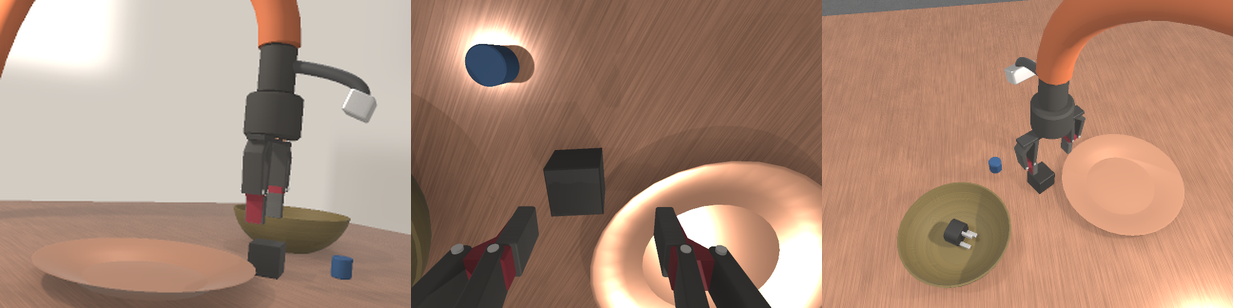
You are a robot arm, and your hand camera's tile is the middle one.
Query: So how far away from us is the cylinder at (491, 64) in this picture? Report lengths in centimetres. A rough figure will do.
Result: It's 15 cm away.
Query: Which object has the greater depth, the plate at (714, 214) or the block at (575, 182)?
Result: the plate
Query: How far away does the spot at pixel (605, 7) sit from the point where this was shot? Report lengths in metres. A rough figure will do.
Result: The camera is 0.16 m from the spot at pixel (605, 7).
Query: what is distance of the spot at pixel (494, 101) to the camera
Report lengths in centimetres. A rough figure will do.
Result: 18 cm or so.
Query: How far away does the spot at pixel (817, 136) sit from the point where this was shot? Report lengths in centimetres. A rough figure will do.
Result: Roughly 19 cm from the viewpoint.
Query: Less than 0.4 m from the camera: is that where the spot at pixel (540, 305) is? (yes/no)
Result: yes
